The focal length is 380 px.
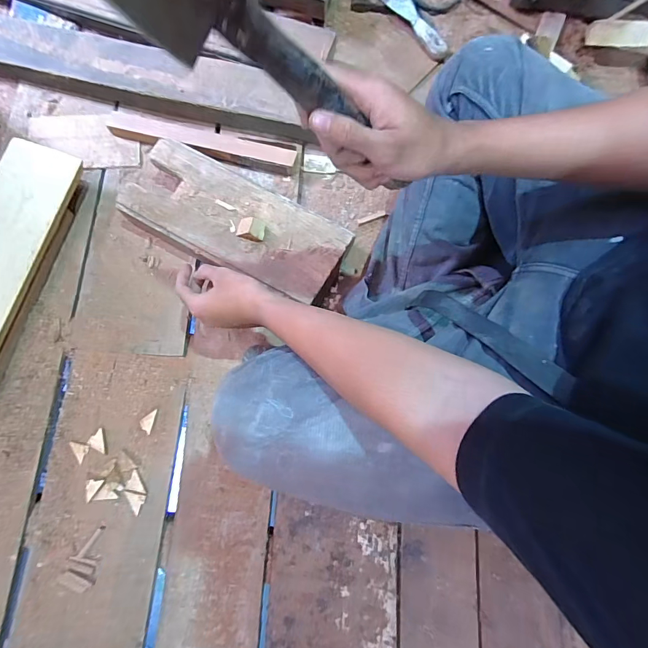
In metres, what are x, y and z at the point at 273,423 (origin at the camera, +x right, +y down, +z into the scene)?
(-0.045, 0.088, 0.334)

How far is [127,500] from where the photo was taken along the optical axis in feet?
1.739

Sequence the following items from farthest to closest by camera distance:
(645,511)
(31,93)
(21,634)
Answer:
(31,93) → (21,634) → (645,511)

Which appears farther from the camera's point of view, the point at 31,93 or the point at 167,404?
the point at 31,93

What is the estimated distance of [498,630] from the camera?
0.527 meters

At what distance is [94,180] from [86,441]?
43.8cm

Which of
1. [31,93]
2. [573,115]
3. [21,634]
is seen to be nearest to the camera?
[573,115]

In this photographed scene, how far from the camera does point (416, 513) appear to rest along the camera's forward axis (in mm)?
349

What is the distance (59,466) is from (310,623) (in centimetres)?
41.6

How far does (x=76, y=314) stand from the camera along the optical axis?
59.5cm

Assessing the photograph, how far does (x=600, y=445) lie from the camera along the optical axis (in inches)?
7.87

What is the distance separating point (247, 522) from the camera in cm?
53.9

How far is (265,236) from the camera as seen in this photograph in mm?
562

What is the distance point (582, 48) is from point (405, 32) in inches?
13.36

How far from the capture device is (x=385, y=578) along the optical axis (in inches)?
20.82

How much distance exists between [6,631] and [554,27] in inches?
53.25

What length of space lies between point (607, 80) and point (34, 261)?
42.33 inches

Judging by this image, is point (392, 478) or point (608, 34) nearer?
point (392, 478)

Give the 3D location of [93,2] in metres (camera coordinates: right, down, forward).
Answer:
(-0.420, -0.583, 0.662)

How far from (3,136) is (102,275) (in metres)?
0.335

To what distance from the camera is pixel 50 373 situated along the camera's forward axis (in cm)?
57.3

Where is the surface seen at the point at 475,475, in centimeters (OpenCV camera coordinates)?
(8.0, 8.1, 20.6)

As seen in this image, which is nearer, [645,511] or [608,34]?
[645,511]
